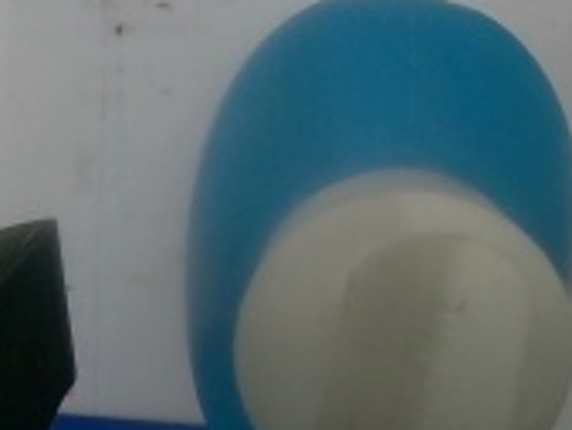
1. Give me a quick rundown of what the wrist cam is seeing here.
A rounded blue object with a big off-white round part on its near end fills the right side of the frame, a bit blurry. Behind it is a pale, slightly marked surface with a strip of blue along the bottom edge. A dark angular piece, probably a gripper finger, pokes in at the lower left.
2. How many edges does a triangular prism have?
A triangular prism has nine edges.
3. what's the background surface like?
Plain whitish surface with a few dark specks
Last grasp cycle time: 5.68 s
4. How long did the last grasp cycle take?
5.68 s
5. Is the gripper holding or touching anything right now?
No contact is visible; the dark piece at the left edge has a clear gap to the nearest object.
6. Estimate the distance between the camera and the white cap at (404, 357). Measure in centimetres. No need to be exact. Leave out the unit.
6
